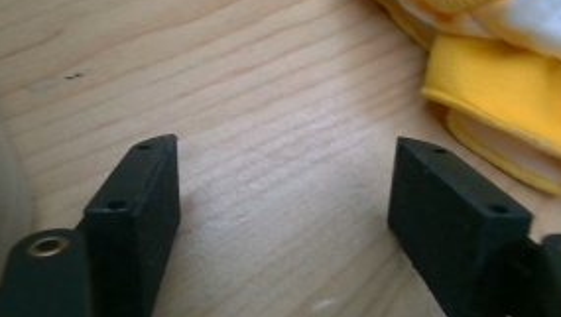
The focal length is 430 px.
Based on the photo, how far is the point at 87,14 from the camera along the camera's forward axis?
13.8 centimetres

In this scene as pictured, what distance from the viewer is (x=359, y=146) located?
0.399 feet

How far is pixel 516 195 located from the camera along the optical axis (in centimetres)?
11.8

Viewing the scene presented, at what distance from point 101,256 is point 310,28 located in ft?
0.339

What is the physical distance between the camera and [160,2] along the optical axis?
14.3 centimetres

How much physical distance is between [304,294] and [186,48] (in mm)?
83

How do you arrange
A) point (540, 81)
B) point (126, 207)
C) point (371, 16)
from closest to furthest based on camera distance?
point (126, 207)
point (540, 81)
point (371, 16)

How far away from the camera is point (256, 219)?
0.358 feet

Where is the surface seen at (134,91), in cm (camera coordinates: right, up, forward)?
(-4.4, 2.0, 12.5)

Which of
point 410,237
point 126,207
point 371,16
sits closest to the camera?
point 126,207

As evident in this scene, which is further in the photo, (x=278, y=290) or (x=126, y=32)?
(x=126, y=32)

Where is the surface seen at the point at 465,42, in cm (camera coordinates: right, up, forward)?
(5.0, 3.1, 11.9)

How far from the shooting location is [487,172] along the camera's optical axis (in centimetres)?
12.0

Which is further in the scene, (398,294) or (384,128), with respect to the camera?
(384,128)

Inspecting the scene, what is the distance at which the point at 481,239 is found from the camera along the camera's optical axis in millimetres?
68

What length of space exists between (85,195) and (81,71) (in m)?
0.042

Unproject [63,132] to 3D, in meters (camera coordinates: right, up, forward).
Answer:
(-0.061, 0.007, 0.116)

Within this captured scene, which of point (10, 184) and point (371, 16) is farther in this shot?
point (371, 16)

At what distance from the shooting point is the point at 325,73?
5.24 inches

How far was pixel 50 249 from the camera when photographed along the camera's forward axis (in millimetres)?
62

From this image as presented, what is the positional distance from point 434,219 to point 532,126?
4.7 cm
